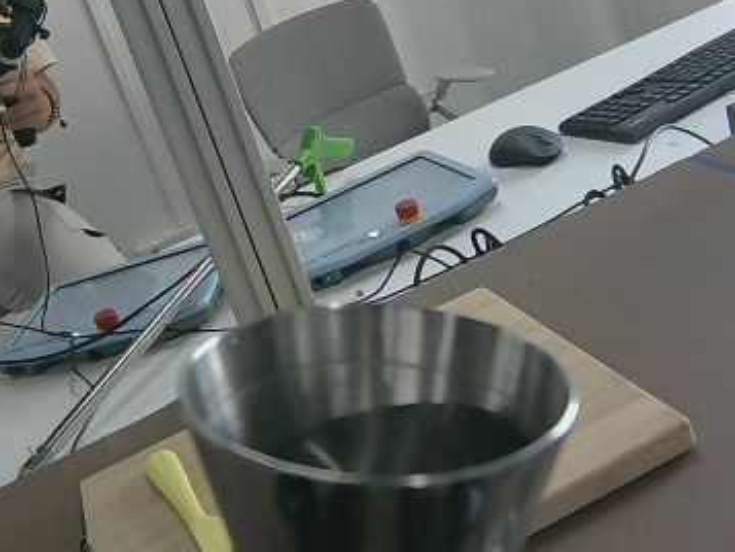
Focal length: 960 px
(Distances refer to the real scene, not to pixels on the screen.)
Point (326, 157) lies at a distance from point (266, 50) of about 3.1 feet.
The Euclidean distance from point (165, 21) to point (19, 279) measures 3.3 feet.
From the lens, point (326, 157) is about 4.5 feet away.
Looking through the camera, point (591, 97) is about 4.7 feet away.
